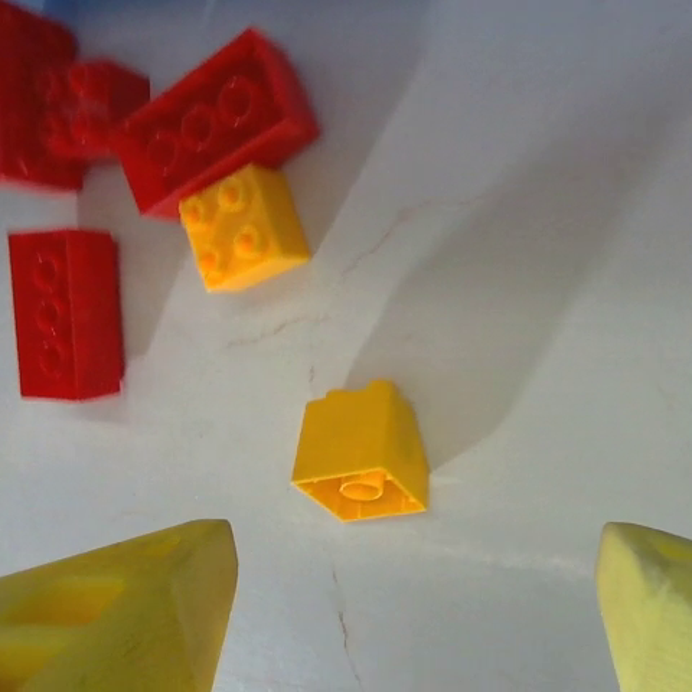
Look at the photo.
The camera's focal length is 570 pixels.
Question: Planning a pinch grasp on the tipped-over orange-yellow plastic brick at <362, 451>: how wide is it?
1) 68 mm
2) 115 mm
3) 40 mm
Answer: 3)

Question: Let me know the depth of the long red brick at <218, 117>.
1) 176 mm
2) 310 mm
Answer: 1)

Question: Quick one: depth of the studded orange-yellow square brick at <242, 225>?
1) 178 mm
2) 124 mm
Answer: 1)

